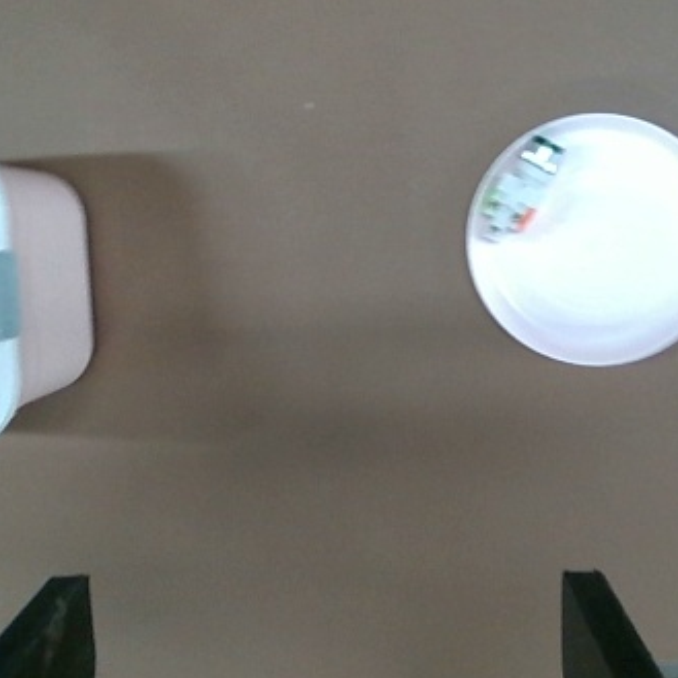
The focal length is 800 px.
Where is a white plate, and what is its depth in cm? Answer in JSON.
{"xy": [615, 268], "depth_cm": 59.3}
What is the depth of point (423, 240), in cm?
63.7
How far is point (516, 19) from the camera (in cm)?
60.0
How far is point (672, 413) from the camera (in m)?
0.596
